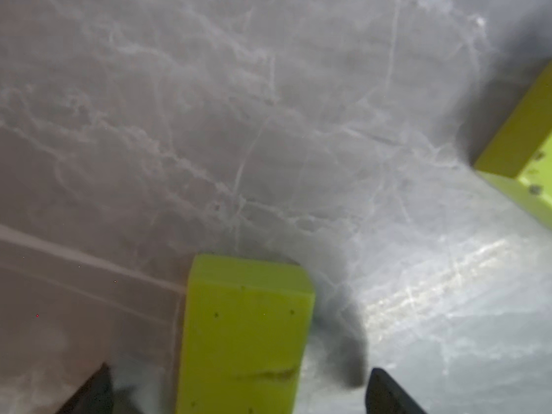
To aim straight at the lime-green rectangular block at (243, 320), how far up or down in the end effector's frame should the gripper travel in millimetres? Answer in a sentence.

That's 29 mm up, gripper frame.

